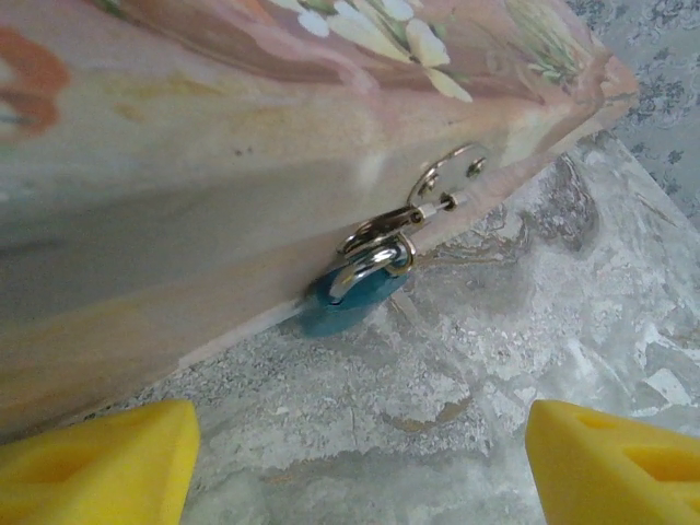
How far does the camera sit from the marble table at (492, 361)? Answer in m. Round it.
0.17 metres
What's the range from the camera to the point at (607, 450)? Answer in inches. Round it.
3 inches
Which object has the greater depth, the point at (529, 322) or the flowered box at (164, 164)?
the point at (529, 322)
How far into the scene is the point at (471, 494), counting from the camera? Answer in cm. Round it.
13 centimetres
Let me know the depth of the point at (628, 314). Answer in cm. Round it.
24 centimetres
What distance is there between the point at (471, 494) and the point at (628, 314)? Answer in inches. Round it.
7 inches
